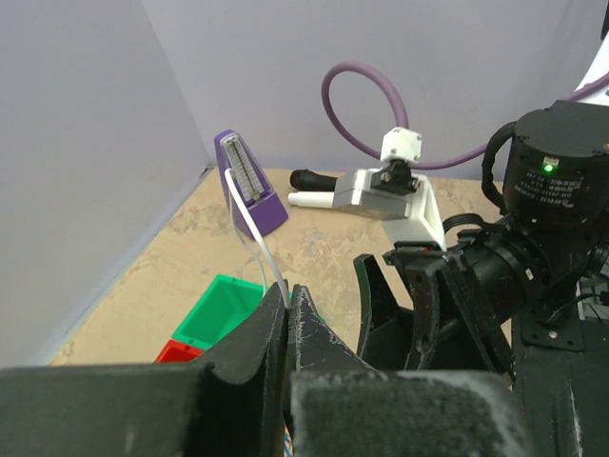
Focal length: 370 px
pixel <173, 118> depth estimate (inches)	34.7
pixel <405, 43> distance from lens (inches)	25.4
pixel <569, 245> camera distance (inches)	9.1
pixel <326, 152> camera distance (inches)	34.2
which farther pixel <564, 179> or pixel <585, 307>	pixel <585, 307>
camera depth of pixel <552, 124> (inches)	8.1
